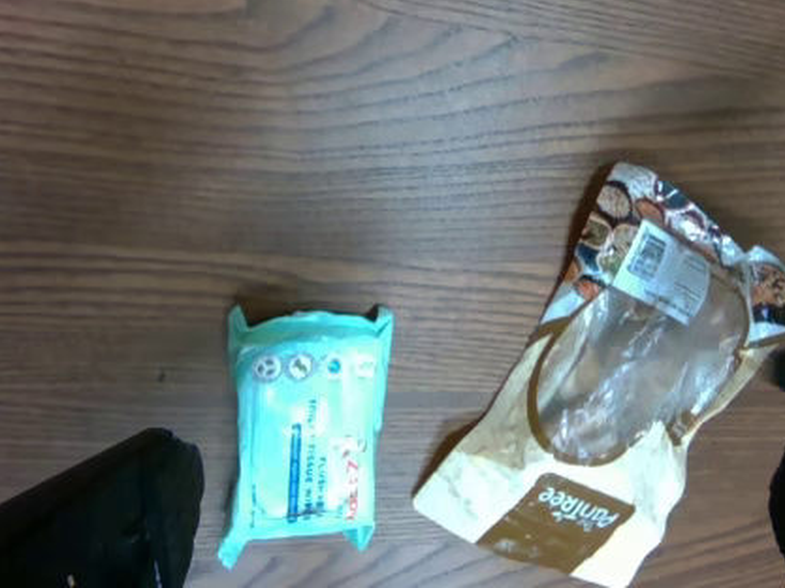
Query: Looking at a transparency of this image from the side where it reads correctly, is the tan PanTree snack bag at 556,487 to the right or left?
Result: Right
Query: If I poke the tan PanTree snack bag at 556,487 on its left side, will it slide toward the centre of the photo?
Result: No
